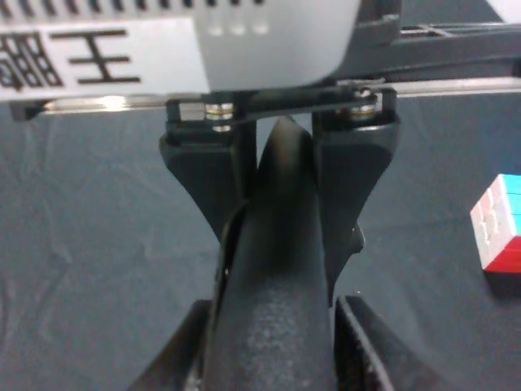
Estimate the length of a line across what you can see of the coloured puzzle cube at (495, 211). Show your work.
Physical size ≈ 7.5 cm
Endpoints: (495, 178), (495, 272)
Size in pixels = 272 − 178 = 94 px
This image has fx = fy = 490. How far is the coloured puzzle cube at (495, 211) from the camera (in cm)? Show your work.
Depth = focal length × physical size ÷ size in pixels = 490 × 7.5 ÷ 94 = 39.1 cm
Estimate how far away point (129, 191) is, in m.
0.401
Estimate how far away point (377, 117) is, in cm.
13.1
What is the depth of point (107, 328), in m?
0.337
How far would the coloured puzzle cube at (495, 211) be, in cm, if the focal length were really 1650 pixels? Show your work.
Depth = focal length × physical size ÷ size in pixels = 1650 × 7.5 ÷ 94 = 131.6 cm
